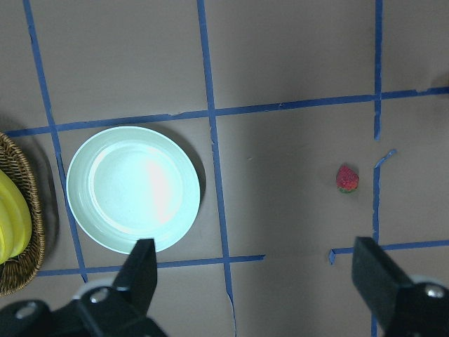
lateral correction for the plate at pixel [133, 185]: left
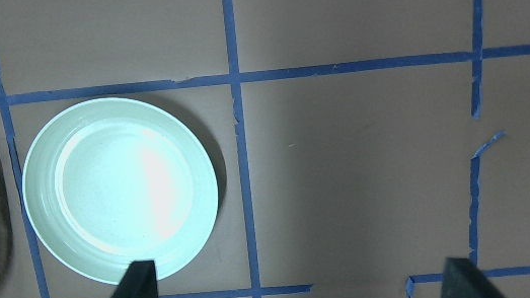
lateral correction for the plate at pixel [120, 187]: left
